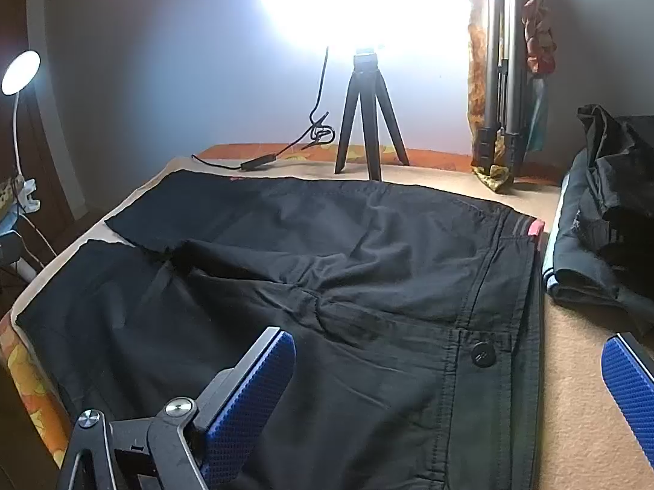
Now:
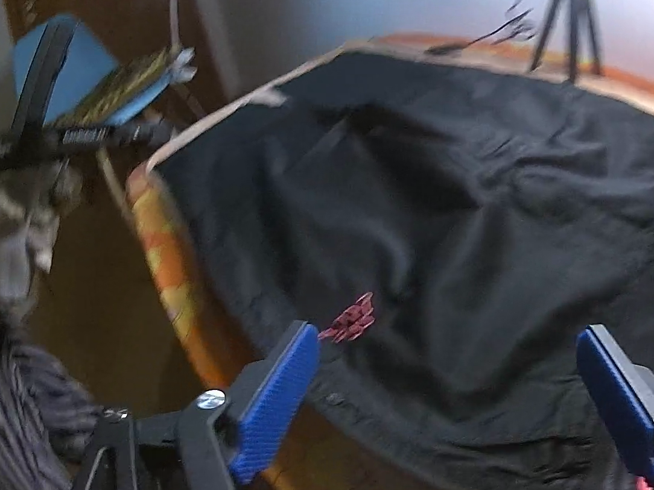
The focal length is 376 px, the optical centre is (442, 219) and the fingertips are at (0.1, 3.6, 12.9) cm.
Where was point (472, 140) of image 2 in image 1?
[276, 274]
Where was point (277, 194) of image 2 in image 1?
[122, 349]
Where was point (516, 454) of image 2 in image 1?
out of view
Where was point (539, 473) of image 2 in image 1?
out of view
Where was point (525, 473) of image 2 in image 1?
out of view
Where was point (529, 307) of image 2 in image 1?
[350, 431]
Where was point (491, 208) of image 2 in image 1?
[302, 340]
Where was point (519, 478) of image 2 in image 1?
out of view
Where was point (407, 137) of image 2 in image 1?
[221, 277]
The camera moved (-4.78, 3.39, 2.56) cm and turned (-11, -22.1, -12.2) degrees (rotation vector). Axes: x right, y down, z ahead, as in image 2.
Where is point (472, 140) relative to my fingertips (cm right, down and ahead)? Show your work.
Same point in image 1: (276, 274)
Lens distortion: too large to triangulate
Depth by eye ≈ 32.7 cm
Right of the camera = (x - centre x) · depth / focal length = (472 - 442) · 32.7 / 376 = 2.6 cm
Down from the camera = (y - centre y) · depth / focal length = (140 - 219) · 32.7 / 376 = -6.9 cm
Offset = (right, down, depth) - fingertips = (2.6, -6.9, 32.7) - (0.1, 3.6, 12.9) = (2.5, -10.5, 19.8) cm
Would closing now pinch that exact spot? no
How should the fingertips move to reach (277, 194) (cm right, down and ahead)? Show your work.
Same point in image 1: (122, 349)
Lens distortion: too large to triangulate
Depth by eye ≈ 31.5 cm
Right of the camera ≈ -14.9 cm
Down from the camera ≈ -2.2 cm
Offset = (right, down, depth) - fingertips = (-14.9, -2.2, 31.5) - (0.1, 3.6, 12.9) = (-15.0, -5.8, 18.6) cm
Would closing now pinch that exact spot? no
